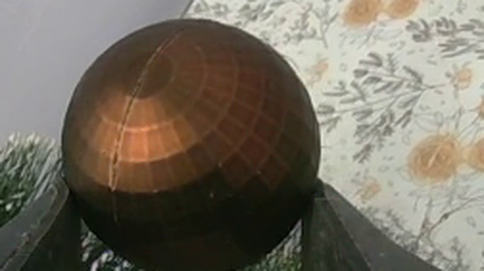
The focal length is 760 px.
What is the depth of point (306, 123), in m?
0.13
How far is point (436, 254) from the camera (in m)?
0.50
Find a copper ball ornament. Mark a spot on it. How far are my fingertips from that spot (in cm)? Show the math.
Where the fingertips would meet: pixel (186, 206), depth ≈ 14.9 cm
Copper ball ornament: pixel (191, 143), depth ≈ 12.1 cm
Forward = object depth − fingertip depth = 12.1 − 14.9 = -2.8 cm
Right of the fingertips ≈ 0.1 cm
Down from the fingertips ≈ -1.4 cm
Distance = √(forward² + right² + down²) = √((-2.8)² + 0.1² + (-1.4)²) = 3.1 cm
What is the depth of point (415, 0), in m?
0.64
